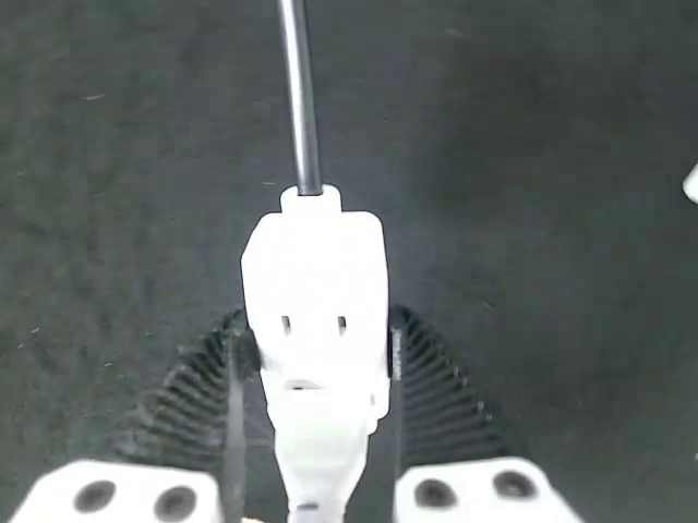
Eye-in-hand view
<question>Of the two, the spot at pixel (562, 277) and the spot at pixel (429, 497), which one is farther back?</question>
<answer>The spot at pixel (562, 277).</answer>
<question>Based on this photo, what's the distance between the spot at pixel (429, 497) and the spot at pixel (642, 56)?</question>
<answer>16.9 cm.</answer>
<question>Which of these is closer to the viewer: the spot at pixel (204, 96) or the spot at pixel (405, 293)?</question>
<answer>The spot at pixel (204, 96).</answer>
<question>Estimate depth: the spot at pixel (645, 88).</question>
<answer>17.5 cm.</answer>
